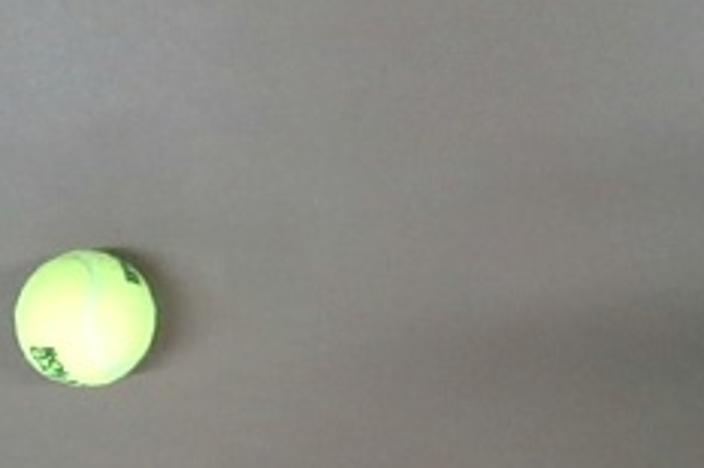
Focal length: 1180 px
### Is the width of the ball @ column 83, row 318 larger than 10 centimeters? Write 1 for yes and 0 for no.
0

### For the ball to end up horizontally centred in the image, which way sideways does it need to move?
right

